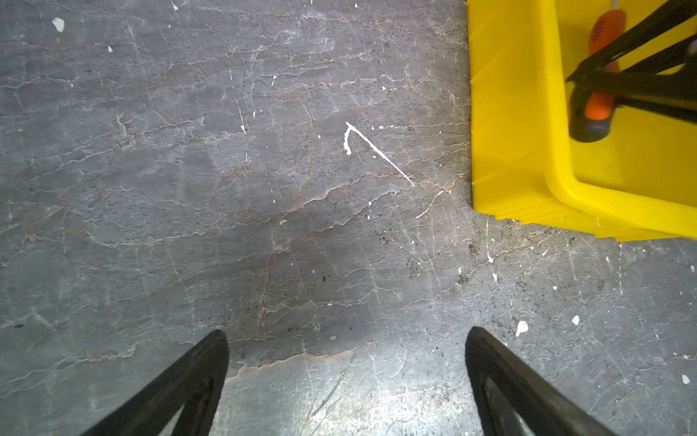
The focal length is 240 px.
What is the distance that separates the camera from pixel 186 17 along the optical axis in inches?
7.21

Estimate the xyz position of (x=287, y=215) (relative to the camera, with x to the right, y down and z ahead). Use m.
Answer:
(-0.041, 0.003, 0.166)

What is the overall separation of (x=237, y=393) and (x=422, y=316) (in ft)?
0.40

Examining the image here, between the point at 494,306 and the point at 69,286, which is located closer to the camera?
the point at 69,286

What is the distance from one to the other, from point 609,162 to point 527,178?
0.553ft

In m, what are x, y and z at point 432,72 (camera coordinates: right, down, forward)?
(0.076, -0.116, 0.219)

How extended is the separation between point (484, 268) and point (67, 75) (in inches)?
12.31

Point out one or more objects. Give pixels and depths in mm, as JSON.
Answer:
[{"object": "bin", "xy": [509, 113], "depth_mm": 167}, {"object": "screwdriver", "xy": [599, 109], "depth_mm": 161}]

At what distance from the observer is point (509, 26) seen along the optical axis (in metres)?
0.18

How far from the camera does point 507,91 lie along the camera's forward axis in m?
0.17

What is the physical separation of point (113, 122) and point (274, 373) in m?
0.18

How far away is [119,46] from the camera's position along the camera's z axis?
168 millimetres

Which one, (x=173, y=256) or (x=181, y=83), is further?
(x=181, y=83)

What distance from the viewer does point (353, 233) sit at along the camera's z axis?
0.17 m

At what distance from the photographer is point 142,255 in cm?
14.4

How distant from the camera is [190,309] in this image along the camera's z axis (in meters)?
0.14

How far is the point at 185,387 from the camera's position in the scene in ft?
0.24
